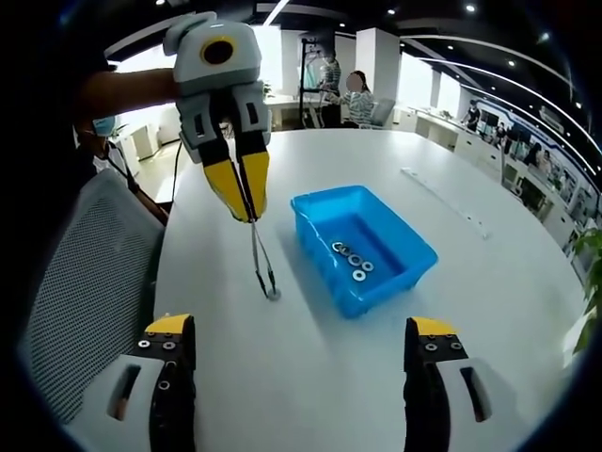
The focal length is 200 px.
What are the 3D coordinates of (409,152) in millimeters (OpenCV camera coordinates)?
(406, -296, 633)

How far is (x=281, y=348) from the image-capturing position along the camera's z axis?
167 millimetres

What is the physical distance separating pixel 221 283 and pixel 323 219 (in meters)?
0.173

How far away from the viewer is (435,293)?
8.21 inches

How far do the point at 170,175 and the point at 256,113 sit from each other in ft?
8.848

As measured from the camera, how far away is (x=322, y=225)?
300 mm

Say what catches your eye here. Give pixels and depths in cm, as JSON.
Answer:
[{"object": "blue container", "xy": [376, 247], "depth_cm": 26.9}]

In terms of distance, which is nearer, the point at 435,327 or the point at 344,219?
the point at 435,327

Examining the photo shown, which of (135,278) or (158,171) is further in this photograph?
(158,171)

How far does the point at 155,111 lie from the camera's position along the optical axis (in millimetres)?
2774

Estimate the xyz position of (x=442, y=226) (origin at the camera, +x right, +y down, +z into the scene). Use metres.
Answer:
(0.266, -0.007, 0.310)

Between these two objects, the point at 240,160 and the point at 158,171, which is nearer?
the point at 240,160

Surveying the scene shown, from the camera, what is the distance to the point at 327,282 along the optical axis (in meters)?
0.219

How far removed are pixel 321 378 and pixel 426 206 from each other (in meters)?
0.372

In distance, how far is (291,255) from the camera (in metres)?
0.258

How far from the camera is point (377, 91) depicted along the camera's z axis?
3268 millimetres

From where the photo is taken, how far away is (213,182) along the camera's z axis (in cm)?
12.6

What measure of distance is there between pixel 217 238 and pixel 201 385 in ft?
0.674
